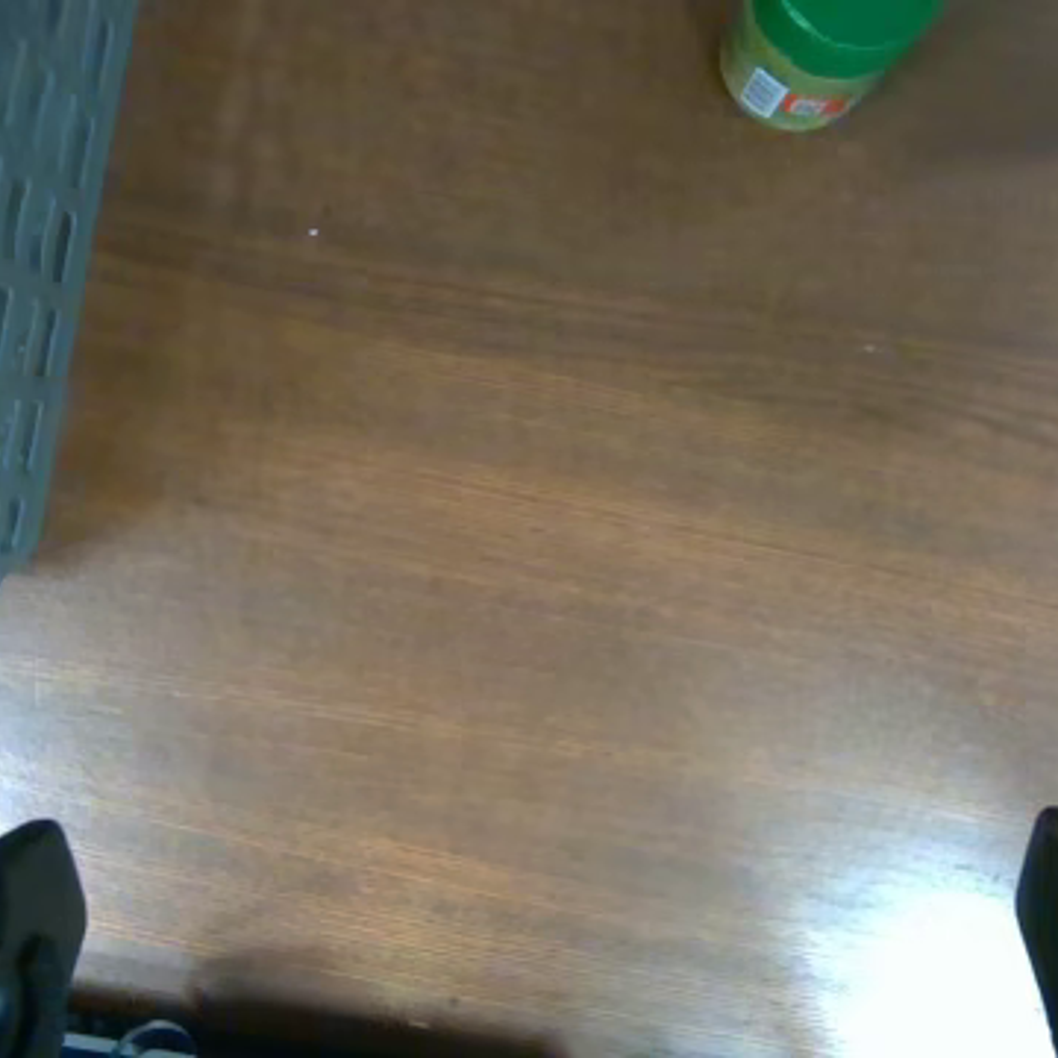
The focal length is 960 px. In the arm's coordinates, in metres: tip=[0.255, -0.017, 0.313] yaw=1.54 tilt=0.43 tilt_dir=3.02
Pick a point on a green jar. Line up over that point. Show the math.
Green jar: at (821, 57)
Spot straight below the gripper: (525, 588)
Offset right in the picture: about 0.105 m
Offset up in the picture: about 0.201 m
Picture right, in the arm's axes = (cos(yaw), sin(yaw)) = (cos(1.54), sin(1.54)) = (0.031, 1.000)
Picture up, in the arm's axes = (-sin(yaw), cos(yaw)) = (-1.000, 0.031)
Move = offset right * picture right + offset up * picture up = 0.105 * (0.031, 1.000) + 0.201 * (-1.000, 0.031) = (-0.198, 0.111) m
New position = tip + move = (0.255, -0.017) + (-0.198, 0.111) = (0.057, 0.094) m
Length of the move = sqrt((-0.198)^2 + 0.111^2) = 0.227 m
Lined up before moving (within 0.02 m)? 0.227 >= 0.02, so no
